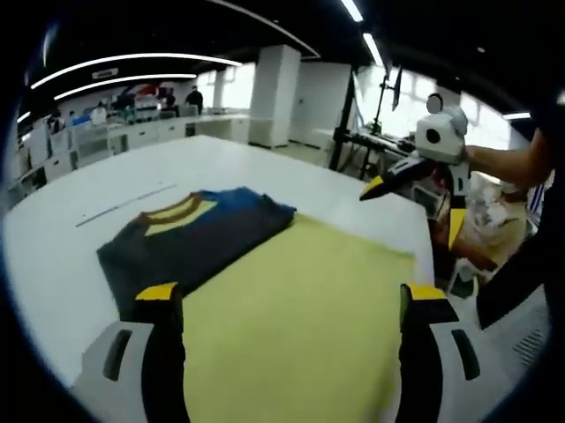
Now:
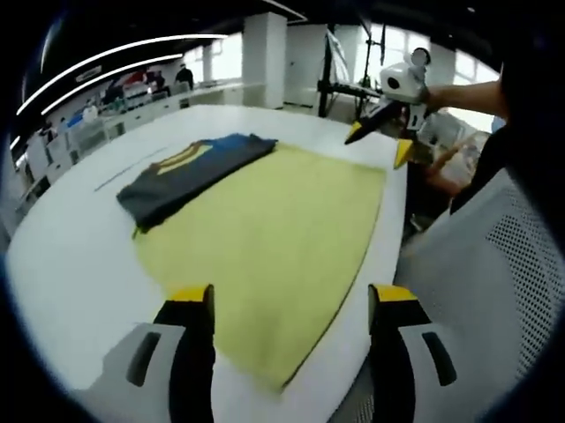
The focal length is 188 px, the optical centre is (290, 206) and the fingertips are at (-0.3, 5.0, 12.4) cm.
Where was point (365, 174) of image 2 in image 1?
[394, 262]
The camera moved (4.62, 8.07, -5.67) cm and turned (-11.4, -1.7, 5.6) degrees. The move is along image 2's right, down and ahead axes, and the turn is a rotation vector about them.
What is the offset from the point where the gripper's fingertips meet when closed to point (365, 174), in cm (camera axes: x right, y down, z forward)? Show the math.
Match in image 1: (394, 262)
Lens distortion: too large to triangulate
Depth ~ 32.5 cm
Right of the camera ~ 14.0 cm
Down from the camera ~ -5.9 cm
From the fingertips = (right, down, depth) - fingertips = (14.0, -5.9, 32.5) - (-0.3, 5.0, 12.4) = (14.3, -10.9, 20.1) cm
Is that point where the fingertips would close? no
